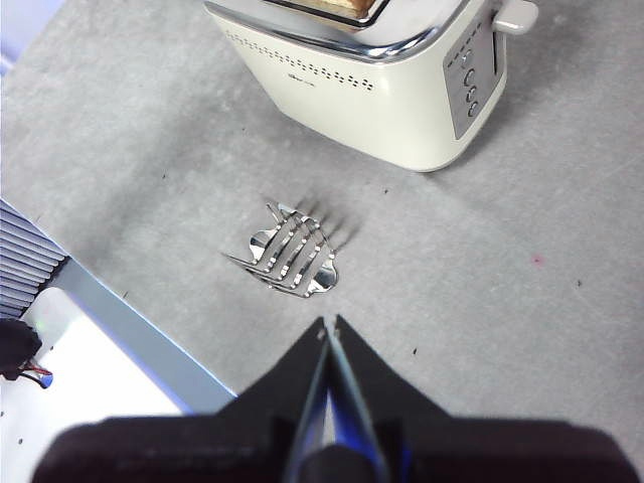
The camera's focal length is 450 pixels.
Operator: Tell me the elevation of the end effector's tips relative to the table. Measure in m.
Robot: 0.293 metres.
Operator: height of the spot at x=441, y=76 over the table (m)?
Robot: 0.136 metres.
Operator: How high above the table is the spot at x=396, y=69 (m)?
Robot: 0.164 metres.
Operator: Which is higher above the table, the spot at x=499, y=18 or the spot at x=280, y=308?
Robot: The spot at x=499, y=18.
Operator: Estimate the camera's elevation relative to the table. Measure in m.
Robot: 0.411 metres.
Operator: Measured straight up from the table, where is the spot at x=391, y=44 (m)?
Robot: 0.178 metres.
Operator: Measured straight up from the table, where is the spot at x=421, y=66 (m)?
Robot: 0.158 metres.
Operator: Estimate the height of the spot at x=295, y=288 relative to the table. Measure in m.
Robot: 0.000 metres.
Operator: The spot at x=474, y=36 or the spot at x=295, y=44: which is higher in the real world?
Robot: The spot at x=295, y=44.
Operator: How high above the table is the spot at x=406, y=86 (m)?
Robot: 0.144 metres.
